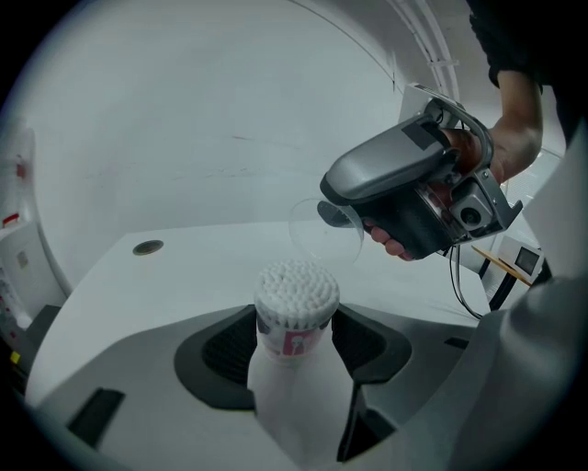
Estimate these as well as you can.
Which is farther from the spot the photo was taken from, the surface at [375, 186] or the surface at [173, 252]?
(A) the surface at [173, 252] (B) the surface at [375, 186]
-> A
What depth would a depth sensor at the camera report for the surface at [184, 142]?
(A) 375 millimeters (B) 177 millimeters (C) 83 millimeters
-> A
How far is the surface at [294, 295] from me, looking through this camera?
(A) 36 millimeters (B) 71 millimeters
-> B
